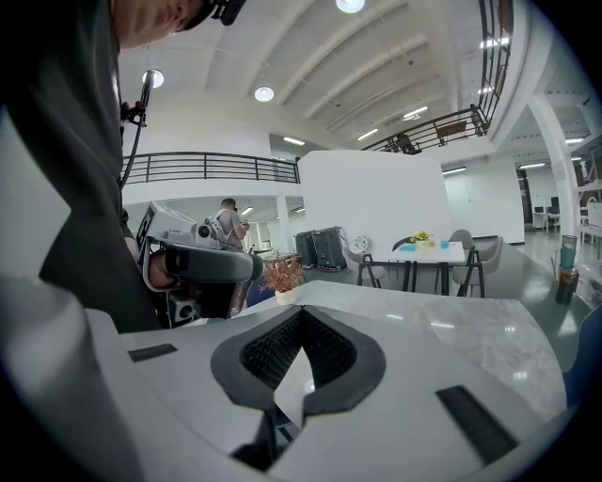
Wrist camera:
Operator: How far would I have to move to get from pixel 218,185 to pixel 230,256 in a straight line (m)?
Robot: 3.94
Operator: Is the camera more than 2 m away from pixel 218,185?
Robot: Yes.
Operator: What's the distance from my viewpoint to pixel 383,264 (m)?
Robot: 2.88
